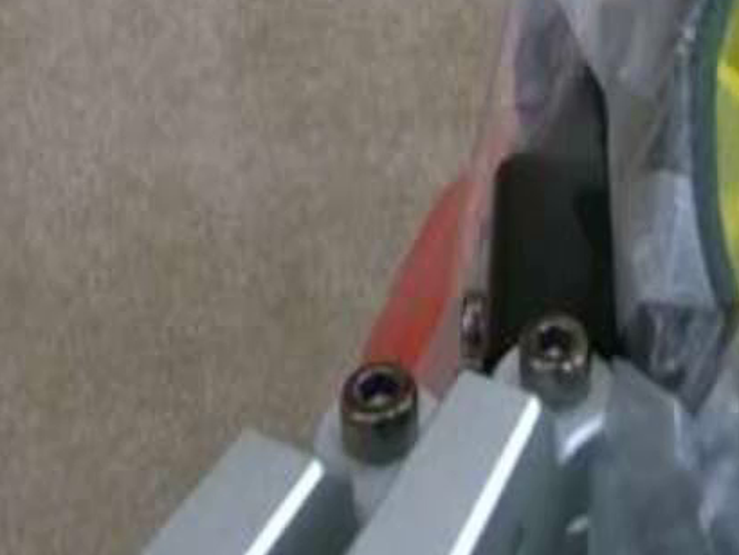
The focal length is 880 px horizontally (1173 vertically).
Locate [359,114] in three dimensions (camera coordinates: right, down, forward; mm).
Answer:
(-5, -76, 547)

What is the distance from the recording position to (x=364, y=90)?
1.819 feet

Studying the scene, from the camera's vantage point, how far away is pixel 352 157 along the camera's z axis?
21.17 inches

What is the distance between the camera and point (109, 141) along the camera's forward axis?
1.688 ft

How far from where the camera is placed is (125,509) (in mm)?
453

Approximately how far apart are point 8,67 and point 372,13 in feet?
0.682

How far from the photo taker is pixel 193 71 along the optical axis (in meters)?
0.539

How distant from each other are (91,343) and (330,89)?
17.3 centimetres

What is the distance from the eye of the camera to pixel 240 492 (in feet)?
0.286

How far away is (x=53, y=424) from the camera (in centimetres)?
46.0

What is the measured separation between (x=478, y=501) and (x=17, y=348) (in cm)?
42.8

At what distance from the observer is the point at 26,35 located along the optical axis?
0.530 meters

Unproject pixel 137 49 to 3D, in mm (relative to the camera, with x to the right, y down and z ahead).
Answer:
(-131, -101, 538)

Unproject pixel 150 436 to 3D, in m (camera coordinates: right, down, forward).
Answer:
(-0.102, 0.056, 0.465)

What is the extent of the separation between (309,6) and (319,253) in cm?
13.1

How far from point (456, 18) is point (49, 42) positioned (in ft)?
0.803

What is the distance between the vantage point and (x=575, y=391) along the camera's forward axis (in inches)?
3.79

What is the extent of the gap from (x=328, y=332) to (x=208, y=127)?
114 millimetres
